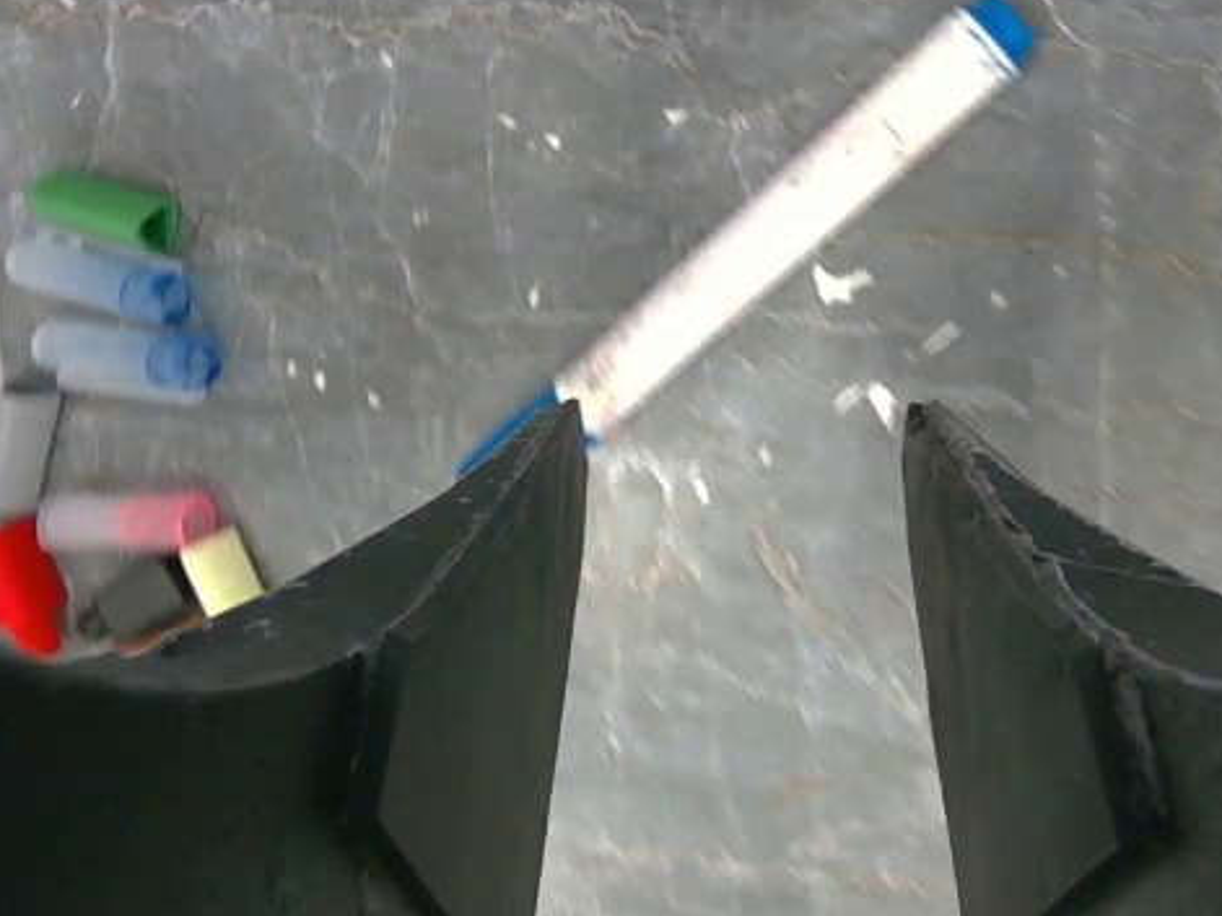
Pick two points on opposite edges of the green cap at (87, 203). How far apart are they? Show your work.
True size ≈ 3.4 cm
Edges: (30, 189), (181, 226)
Apparent size = √((181 - 30)² + (226 - 189)²) = 155 px
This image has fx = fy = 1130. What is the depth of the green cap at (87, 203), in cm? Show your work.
Distance = focal length · true size / apparent size = 1130 · 3.4 / 155 = 24.8 cm
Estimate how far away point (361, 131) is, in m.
0.24
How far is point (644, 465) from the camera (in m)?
0.23
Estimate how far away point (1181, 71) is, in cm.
20.2
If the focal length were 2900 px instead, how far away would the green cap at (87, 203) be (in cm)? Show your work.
Distance = focal length · true size / apparent size = 2900 · 3.4 / 155 = 63.6 cm
